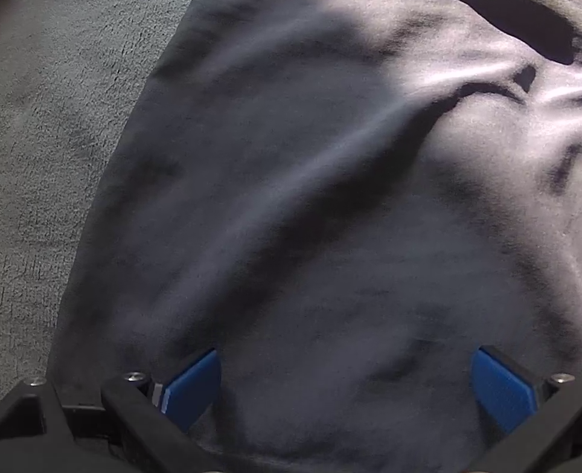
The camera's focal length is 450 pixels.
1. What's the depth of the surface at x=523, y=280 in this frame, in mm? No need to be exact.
About 151 mm
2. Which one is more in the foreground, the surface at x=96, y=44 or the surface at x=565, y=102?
The surface at x=565, y=102
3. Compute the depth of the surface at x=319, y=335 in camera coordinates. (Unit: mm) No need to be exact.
About 162 mm
